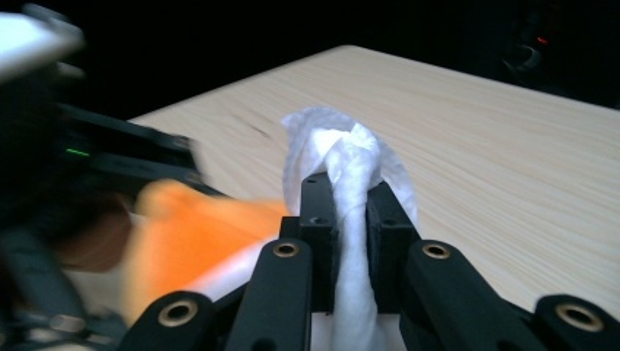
For the limp white tissue at column 344, row 155 and the spot at pixel column 395, row 107, whose distance to the camera is larger? spot at pixel column 395, row 107
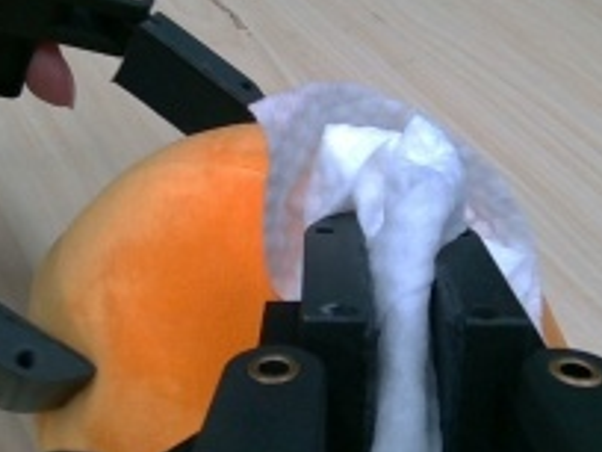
For the spot at pixel column 22, row 420 and the crumpled white wipe at column 405, row 249, whose distance to the camera is larger? spot at pixel column 22, row 420
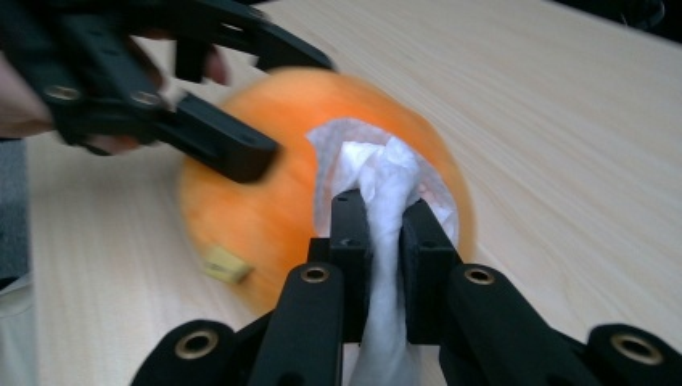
For the spot at pixel column 143, row 205 and the white wipe at column 378, row 182, whose distance to the camera is larger? spot at pixel column 143, row 205
